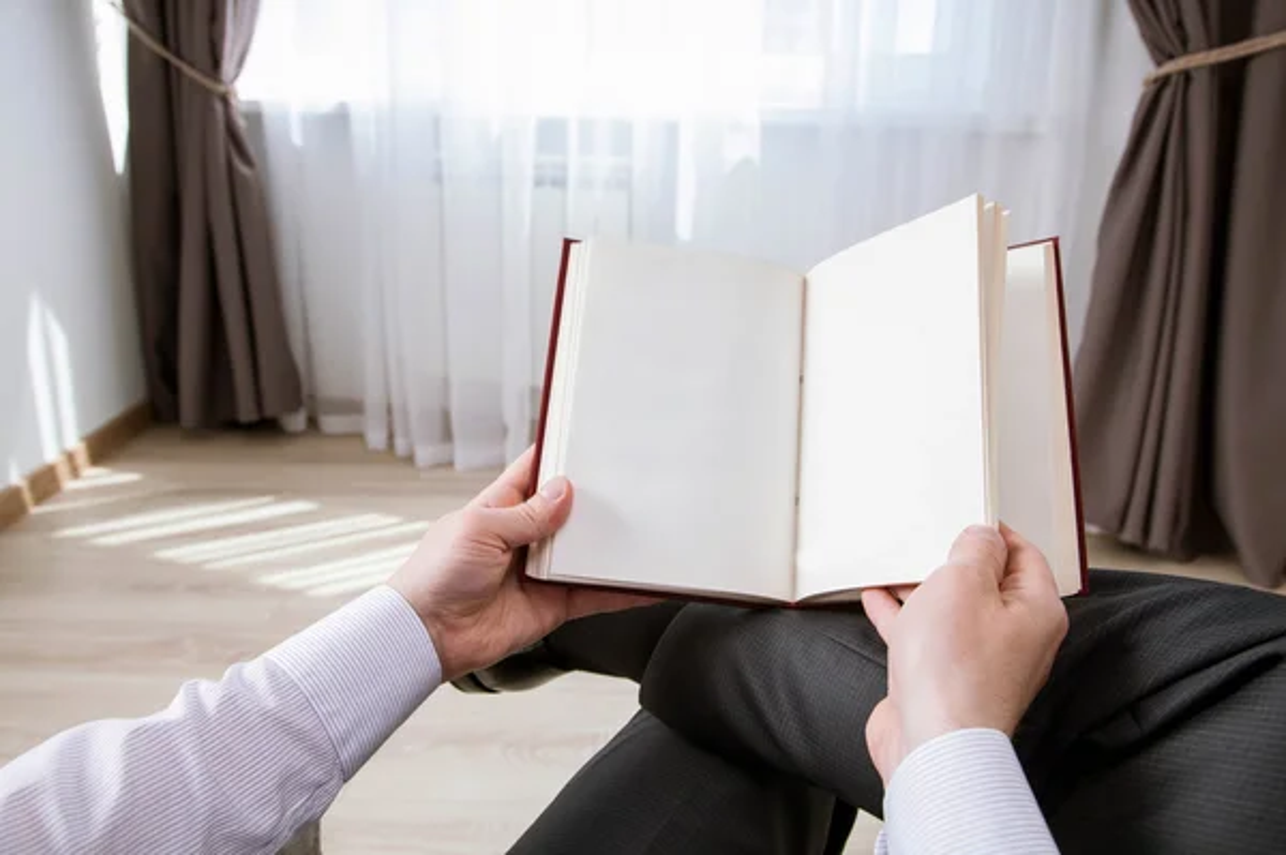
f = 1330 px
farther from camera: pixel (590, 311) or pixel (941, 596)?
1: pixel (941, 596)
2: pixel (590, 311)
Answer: 2
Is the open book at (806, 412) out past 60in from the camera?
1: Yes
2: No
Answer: 2
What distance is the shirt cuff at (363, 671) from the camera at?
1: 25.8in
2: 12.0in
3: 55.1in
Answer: 1
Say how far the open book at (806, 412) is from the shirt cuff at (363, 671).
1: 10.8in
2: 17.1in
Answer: 1
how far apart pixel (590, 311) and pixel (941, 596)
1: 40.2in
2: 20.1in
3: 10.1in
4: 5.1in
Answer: 3
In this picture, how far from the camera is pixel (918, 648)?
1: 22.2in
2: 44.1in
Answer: 1
